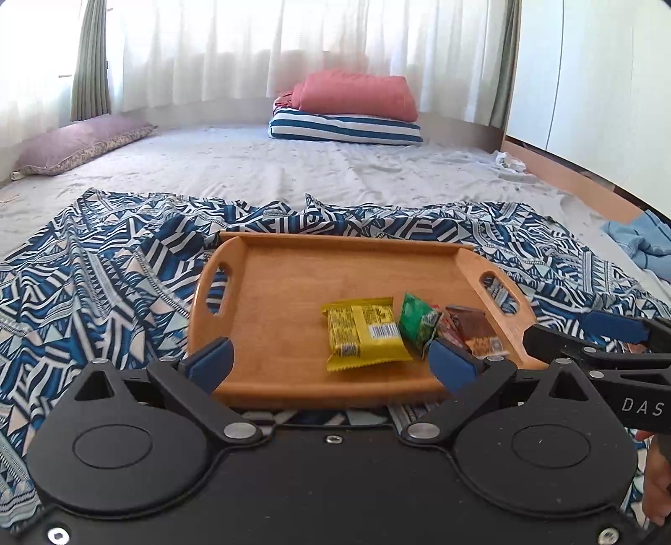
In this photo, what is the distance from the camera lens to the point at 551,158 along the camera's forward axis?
1148 millimetres

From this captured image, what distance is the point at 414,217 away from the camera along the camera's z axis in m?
0.520

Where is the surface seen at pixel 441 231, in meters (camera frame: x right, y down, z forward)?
(0.192, -0.059, 0.535)

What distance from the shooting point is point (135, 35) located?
105.0cm

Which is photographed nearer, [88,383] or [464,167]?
[88,383]

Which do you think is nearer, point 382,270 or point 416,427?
point 416,427

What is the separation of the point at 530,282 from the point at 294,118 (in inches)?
42.27

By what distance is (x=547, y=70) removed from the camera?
99.3 centimetres

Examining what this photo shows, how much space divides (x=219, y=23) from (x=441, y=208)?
1447mm

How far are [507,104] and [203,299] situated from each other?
6.147 ft

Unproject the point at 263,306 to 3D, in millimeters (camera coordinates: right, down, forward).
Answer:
(-74, 45, 327)

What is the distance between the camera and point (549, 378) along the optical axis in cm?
7.3

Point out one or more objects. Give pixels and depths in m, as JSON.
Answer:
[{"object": "yellow packet", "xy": [362, 335], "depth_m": 0.273}, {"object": "green packet", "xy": [417, 325], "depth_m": 0.279}]

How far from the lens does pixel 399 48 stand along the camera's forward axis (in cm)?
134.0

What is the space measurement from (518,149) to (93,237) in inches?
68.92

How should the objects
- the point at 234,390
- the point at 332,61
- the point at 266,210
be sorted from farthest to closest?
the point at 332,61 > the point at 266,210 > the point at 234,390

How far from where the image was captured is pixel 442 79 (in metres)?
1.433

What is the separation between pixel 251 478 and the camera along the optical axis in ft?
0.151
